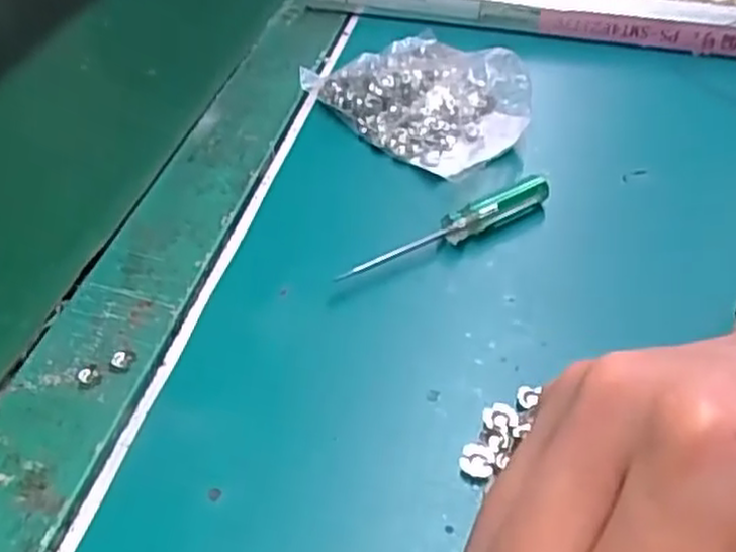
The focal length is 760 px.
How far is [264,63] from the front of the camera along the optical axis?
463 mm

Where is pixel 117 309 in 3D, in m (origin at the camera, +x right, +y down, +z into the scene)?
(-0.103, 0.014, 0.308)

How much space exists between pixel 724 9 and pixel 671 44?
35 millimetres

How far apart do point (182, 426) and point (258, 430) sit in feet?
0.09

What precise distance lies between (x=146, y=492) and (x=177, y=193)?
16.5 centimetres

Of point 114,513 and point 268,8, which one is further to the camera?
point 268,8

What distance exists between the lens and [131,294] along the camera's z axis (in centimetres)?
31.5

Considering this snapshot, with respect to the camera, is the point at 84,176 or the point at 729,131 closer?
the point at 84,176

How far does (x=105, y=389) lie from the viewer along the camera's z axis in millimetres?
279

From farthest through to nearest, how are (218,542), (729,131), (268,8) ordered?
(268,8) → (729,131) → (218,542)

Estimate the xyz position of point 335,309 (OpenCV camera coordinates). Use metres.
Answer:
(-0.014, 0.014, 0.318)

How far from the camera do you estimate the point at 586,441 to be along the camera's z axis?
6.55 inches

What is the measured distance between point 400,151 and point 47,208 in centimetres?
18.5

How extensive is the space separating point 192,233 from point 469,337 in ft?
0.44

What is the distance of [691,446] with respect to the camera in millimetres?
150

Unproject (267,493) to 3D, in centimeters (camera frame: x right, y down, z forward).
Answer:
(-3.4, 7.3, 25.2)

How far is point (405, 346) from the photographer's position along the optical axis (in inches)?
11.99

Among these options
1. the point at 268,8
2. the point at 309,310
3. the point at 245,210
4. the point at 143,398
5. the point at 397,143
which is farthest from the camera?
the point at 268,8

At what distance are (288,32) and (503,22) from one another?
0.458 ft

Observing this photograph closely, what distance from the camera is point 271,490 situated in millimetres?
253

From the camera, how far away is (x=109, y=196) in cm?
38.8

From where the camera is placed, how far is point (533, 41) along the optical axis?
1.630 feet

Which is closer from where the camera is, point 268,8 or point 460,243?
point 460,243
